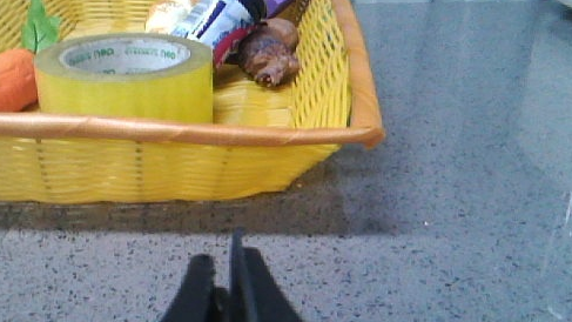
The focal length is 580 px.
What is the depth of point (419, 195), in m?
0.31
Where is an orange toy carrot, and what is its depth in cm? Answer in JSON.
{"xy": [4, 87], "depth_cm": 37.4}
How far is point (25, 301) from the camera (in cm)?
24.2
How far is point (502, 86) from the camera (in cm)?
45.6
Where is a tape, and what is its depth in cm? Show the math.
Position in the image: (119, 75)
Edges: (36, 68), (211, 80)
Span in the image = √((211 - 36)² + (80 - 68)²) = 175 px
Real span ≈ 10.3 cm
Distance from the camera = focal length · real span / span in the image = 580 · 10.3 / 175 = 34.1 cm
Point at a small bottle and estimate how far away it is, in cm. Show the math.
Position in the image: (228, 11)
Edges: (200, 0), (244, 35)
Span in the image = √((244 - 200)² + (35 - 0)²) = 56 px
Real span ≈ 4.2 cm
Distance from the camera = focal length · real span / span in the image = 580 · 4.2 / 56 = 43.5 cm
